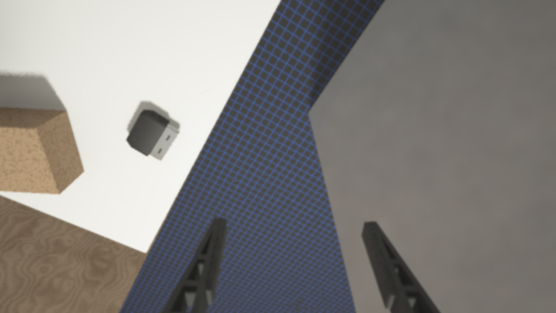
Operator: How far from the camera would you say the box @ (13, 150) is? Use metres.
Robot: roughly 0.22 m
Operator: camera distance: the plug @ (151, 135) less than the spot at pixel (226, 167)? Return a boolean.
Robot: true
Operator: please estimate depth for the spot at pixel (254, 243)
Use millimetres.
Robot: roughly 1501 mm
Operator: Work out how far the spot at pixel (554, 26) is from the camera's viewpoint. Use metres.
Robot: roughly 0.38 m
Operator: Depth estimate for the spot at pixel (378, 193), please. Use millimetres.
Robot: roughly 531 mm
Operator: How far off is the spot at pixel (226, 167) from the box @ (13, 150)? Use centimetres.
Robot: roughly 107 cm
